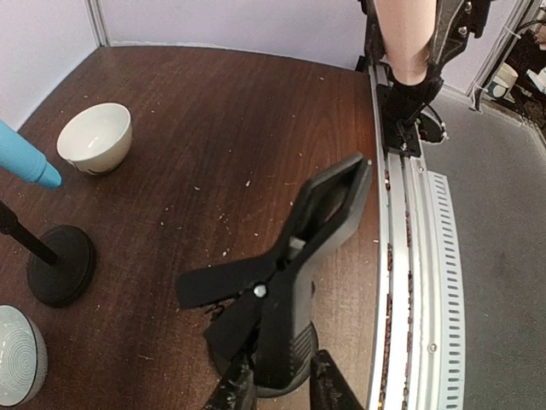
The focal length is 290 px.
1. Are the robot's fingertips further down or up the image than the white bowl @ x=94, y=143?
down
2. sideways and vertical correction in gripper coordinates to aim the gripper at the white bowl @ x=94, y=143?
left: 0.292 m; up: 0.033 m
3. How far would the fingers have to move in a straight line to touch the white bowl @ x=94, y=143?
0.432 m
